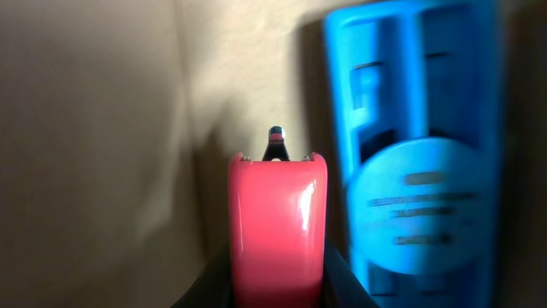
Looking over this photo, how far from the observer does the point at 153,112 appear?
13.3 cm

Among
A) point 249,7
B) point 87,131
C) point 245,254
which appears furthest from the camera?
point 87,131

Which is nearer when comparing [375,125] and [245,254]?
[245,254]

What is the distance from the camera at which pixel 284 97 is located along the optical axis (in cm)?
12.2

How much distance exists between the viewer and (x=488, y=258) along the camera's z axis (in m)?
0.105

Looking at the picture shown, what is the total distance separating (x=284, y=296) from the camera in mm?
65

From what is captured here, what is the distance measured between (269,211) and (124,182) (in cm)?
11.2

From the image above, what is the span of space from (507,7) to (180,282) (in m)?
0.194

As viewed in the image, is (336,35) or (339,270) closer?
(339,270)

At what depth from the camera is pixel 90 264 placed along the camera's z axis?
16.5cm

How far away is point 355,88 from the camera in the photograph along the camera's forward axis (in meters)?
0.099

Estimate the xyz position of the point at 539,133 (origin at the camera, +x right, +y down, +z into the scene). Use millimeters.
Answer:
(105, -8, 113)

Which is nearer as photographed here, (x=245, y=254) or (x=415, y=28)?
(x=245, y=254)

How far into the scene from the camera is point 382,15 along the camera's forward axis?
9.2 centimetres

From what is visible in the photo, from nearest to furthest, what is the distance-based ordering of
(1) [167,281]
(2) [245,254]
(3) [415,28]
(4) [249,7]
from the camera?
(2) [245,254] → (3) [415,28] → (4) [249,7] → (1) [167,281]

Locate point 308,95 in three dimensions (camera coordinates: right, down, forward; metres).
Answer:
(0.014, -0.024, 0.121)

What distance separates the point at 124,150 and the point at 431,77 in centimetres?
13.5

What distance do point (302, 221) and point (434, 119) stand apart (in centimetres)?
6.3

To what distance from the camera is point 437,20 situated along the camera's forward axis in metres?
0.091

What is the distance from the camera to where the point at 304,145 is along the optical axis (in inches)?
4.99

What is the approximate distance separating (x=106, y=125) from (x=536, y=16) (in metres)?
0.182

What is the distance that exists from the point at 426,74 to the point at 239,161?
7.1 centimetres

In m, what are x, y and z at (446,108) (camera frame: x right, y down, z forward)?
(0.057, -0.015, 0.095)
